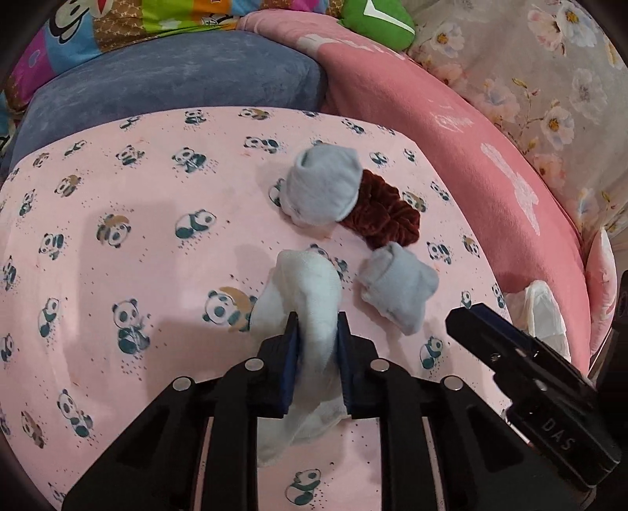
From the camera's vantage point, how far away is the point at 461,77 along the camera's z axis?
67.7cm

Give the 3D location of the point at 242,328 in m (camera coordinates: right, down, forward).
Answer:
(-0.048, 0.044, 0.141)

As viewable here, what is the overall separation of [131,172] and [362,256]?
22.1cm

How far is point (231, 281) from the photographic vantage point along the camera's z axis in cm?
15.2

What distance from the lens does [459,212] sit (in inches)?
11.68

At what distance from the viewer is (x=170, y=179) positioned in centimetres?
16.8

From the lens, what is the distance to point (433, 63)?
2.342 feet

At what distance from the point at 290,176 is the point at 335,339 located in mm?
112

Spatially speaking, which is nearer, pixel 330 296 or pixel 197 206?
pixel 330 296

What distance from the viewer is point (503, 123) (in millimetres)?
659

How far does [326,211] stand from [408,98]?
38.7 centimetres

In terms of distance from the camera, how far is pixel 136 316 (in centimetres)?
11.7

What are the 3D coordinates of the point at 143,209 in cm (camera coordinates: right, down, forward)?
(-13.7, -3.7, 14.9)

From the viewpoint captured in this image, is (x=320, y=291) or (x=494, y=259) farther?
(x=494, y=259)

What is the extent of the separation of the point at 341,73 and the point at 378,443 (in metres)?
0.622

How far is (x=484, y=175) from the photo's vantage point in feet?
1.107

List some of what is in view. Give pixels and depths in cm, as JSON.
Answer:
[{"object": "pink panda tablecloth", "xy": [117, 188], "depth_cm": 14.7}, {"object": "white glove", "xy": [302, 291], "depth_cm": 11.3}, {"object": "socks", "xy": [322, 184], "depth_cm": 15.1}]

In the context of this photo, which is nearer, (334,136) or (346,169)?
(346,169)
